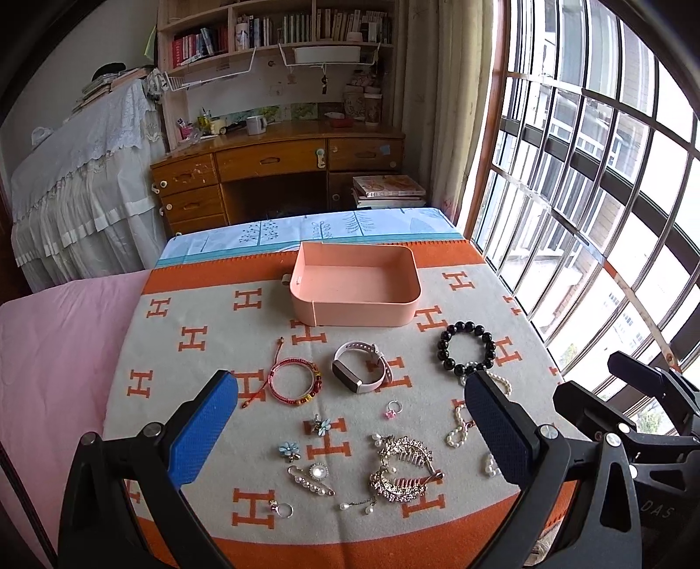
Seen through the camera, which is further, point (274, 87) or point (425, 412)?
point (274, 87)

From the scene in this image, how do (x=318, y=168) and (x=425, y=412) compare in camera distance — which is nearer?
(x=425, y=412)

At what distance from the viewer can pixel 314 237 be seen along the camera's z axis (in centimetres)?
52.1

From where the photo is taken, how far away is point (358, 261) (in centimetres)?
43.9

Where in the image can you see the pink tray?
[355, 302]

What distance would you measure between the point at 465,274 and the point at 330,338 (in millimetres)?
267

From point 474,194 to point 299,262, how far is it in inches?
34.94

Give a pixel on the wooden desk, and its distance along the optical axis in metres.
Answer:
(280, 162), 1.033 metres

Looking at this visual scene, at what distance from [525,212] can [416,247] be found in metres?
0.548

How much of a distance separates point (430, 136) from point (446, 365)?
0.926 meters

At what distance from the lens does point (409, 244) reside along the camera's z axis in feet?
1.650

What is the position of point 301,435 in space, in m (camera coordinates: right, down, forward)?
(-0.051, 0.148, 0.260)

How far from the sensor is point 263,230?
54.2 cm

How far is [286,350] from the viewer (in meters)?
0.337

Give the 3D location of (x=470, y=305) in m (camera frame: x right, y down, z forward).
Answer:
(0.193, 0.013, 0.394)

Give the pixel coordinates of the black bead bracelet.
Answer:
[466,352]

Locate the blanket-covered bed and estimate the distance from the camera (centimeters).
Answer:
[188, 307], 38.6 centimeters

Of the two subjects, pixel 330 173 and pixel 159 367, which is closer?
pixel 159 367

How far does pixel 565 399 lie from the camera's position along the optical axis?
97mm

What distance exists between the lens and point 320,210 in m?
1.448

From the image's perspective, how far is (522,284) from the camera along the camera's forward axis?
0.840 meters
